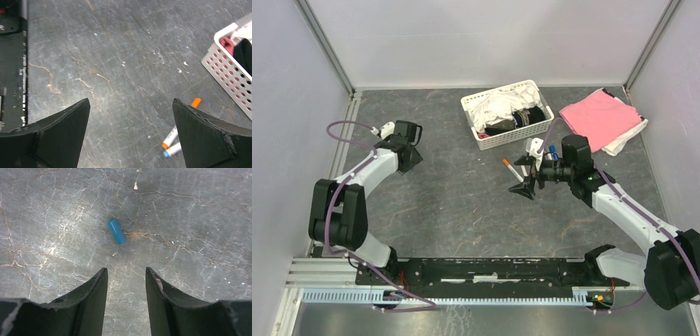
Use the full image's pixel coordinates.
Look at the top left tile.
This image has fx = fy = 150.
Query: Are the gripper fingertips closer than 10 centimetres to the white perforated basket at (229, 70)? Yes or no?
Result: No
